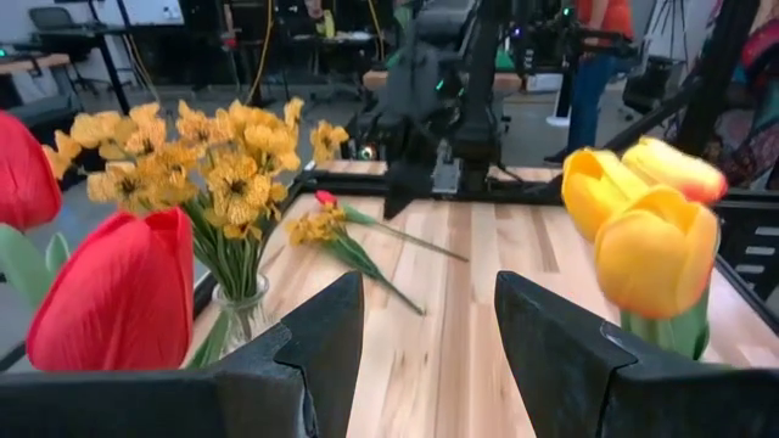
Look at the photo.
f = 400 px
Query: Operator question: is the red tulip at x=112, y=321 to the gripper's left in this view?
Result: yes
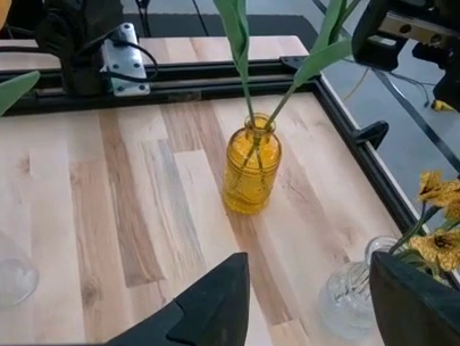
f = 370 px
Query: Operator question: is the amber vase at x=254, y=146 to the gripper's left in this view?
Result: yes
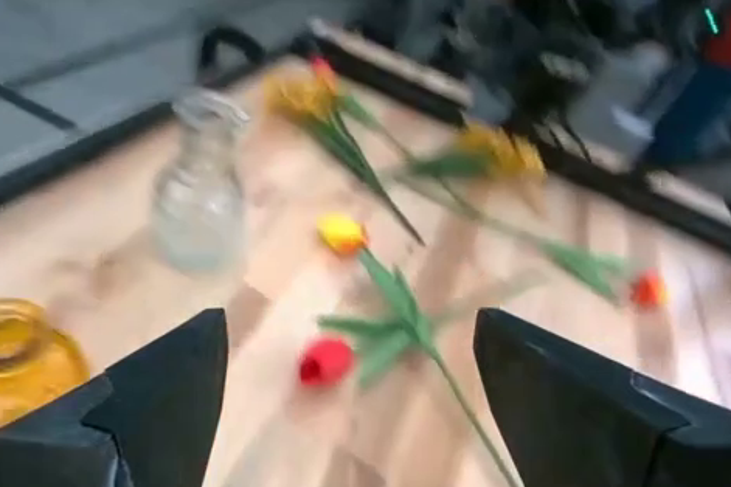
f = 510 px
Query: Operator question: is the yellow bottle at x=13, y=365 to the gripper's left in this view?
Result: yes
